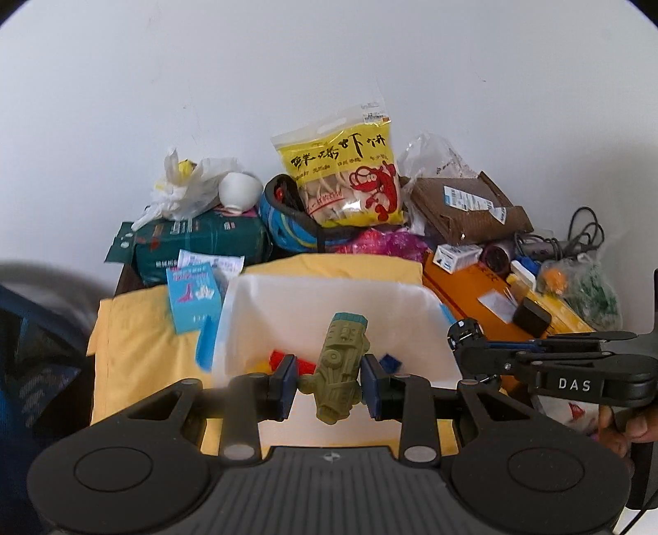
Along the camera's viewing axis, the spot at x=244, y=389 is 9.3 cm out.
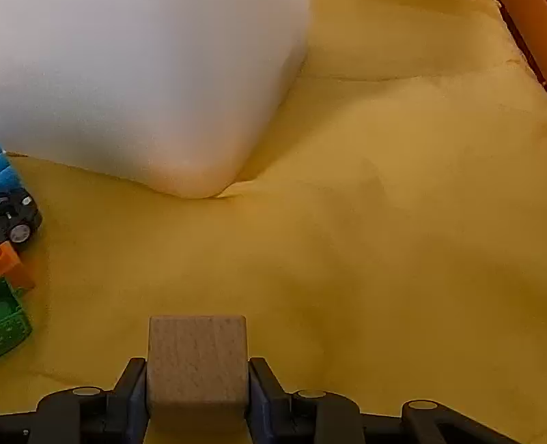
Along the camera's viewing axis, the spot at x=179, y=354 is 12.6 cm out.
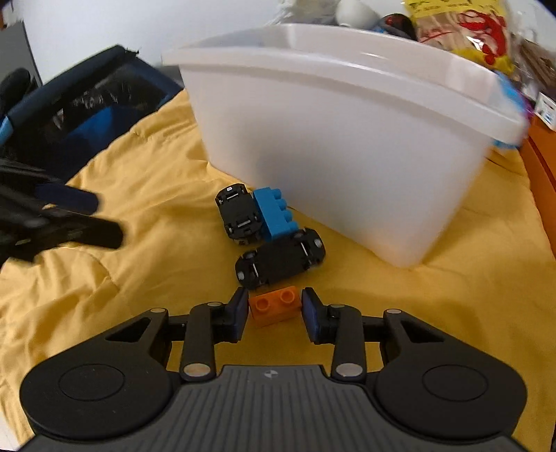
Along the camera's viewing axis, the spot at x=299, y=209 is 22.5 cm out.
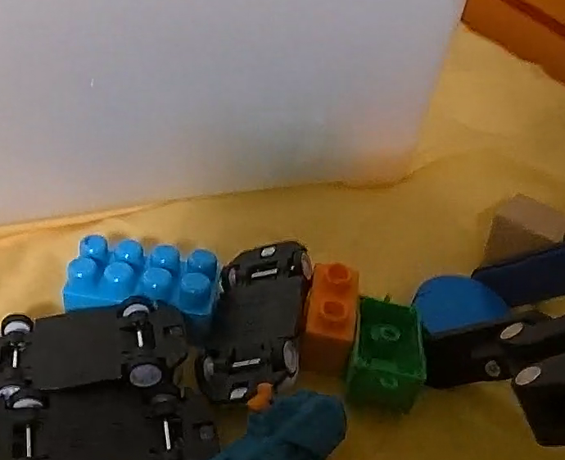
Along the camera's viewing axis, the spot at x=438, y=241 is 25.2 cm out.
